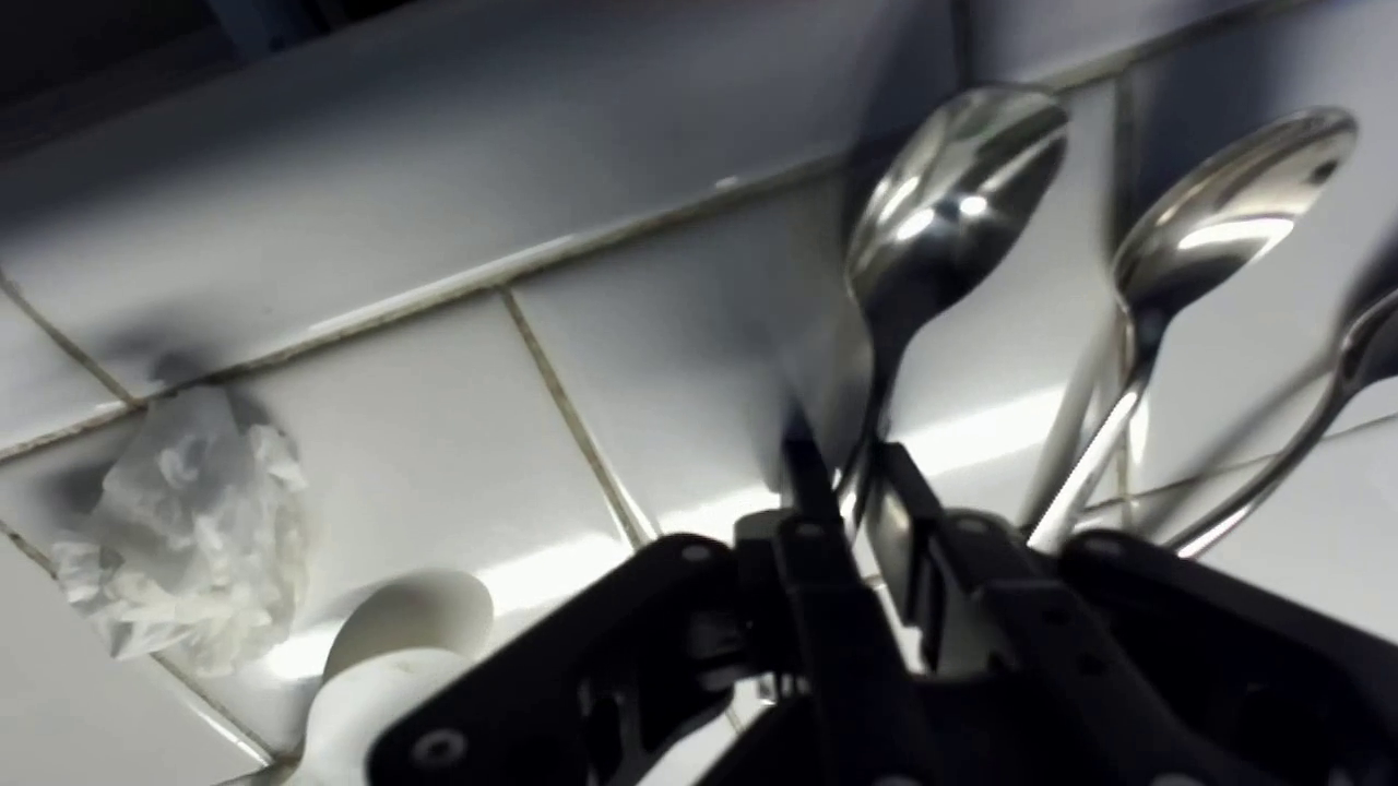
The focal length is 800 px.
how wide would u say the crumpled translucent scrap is Around 4.4 cm, I'd say.
